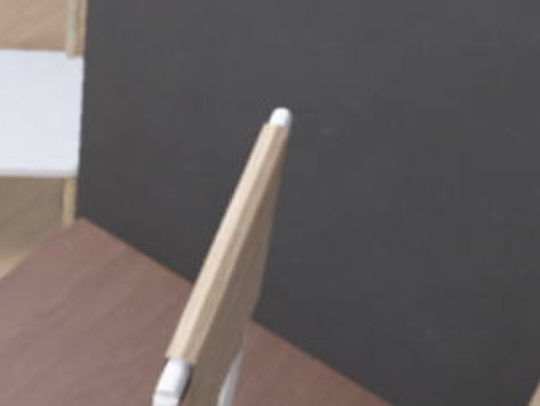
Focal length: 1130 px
- How far does pixel (277, 135) lie from the point of view of this shot? Round it. Reply in plain English.
- Estimated at 86 cm.
- camera to pixel (126, 87) distance pls
Round it. Reply in plain English.
- 126 cm.
- How far is pixel (236, 302) from where the picture was taken? Round it. Reply in plain English.
- Around 82 cm.
- What's the distance to pixel (339, 109) from the camera position? Round it. Reply in plain English.
- It's roughly 111 cm from the lens.
